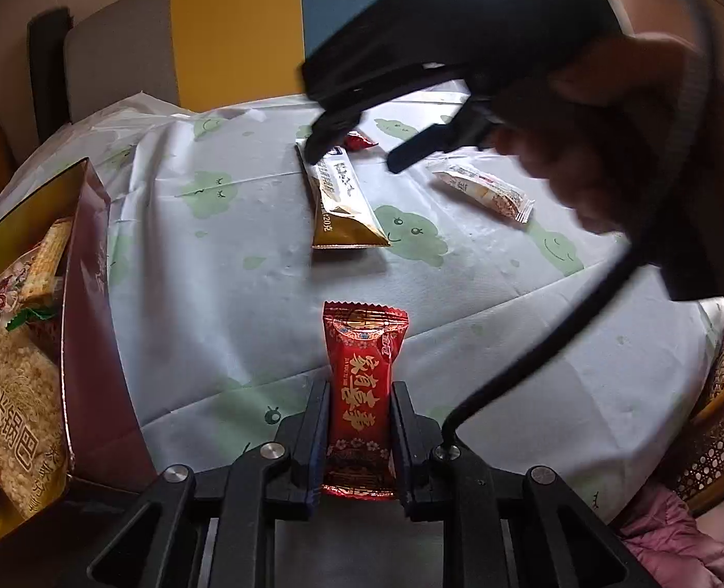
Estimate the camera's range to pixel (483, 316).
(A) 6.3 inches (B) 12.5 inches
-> A
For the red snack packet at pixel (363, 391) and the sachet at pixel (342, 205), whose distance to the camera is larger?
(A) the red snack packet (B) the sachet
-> B
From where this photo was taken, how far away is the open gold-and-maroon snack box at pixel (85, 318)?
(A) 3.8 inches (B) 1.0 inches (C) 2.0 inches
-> A
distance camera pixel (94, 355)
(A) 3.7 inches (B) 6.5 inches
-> A
